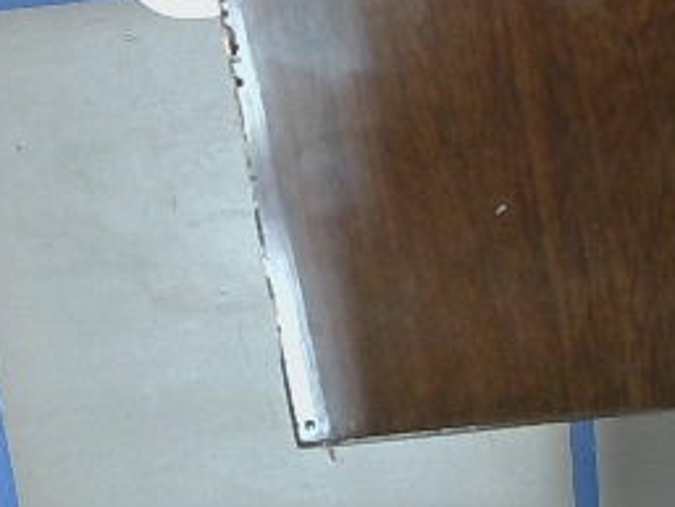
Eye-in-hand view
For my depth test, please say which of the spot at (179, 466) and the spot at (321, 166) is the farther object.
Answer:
spot at (179, 466)
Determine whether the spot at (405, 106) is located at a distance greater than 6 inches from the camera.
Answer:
Yes.
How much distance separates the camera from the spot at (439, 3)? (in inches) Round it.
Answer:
9
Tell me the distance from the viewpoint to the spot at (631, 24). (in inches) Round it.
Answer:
9
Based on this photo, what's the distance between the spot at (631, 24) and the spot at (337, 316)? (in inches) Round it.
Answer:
3
